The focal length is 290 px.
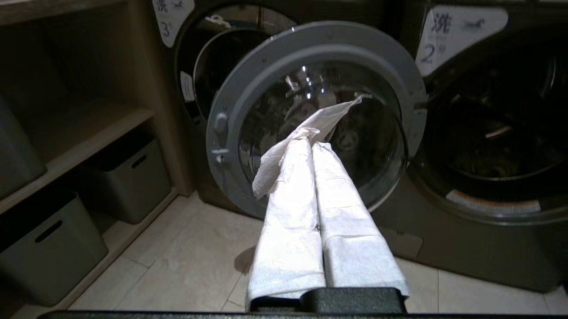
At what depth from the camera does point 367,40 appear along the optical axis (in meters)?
0.576

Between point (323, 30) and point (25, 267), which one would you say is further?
point (25, 267)

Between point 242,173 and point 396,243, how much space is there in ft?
2.345

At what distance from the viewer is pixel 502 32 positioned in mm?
605

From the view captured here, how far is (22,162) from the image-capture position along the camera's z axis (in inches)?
30.14

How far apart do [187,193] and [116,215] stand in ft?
1.052

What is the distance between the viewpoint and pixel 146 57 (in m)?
0.951

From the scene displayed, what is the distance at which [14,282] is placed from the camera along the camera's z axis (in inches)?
35.11

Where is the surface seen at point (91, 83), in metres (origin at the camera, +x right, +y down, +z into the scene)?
(-0.772, -0.319, 1.147)

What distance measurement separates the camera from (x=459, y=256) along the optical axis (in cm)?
102.9

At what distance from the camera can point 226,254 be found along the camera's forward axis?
1188mm

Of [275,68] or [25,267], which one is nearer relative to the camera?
[275,68]

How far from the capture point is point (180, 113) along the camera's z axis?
1.070 m

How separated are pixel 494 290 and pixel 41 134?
1680mm

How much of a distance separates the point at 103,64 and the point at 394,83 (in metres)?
1.009

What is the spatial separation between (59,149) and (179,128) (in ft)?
1.322

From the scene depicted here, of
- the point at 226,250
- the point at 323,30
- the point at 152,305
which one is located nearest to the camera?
the point at 323,30

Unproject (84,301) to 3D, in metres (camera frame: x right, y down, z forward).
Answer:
(-0.733, 0.502, 1.052)

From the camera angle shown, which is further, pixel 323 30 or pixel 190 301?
pixel 190 301

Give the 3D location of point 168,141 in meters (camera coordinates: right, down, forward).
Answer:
(-0.486, -0.091, 1.205)

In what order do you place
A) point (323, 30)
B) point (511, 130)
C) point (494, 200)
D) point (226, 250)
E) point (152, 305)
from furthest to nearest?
1. point (226, 250)
2. point (152, 305)
3. point (494, 200)
4. point (511, 130)
5. point (323, 30)

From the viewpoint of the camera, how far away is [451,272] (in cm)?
109.8

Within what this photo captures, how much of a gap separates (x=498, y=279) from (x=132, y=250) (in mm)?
1420
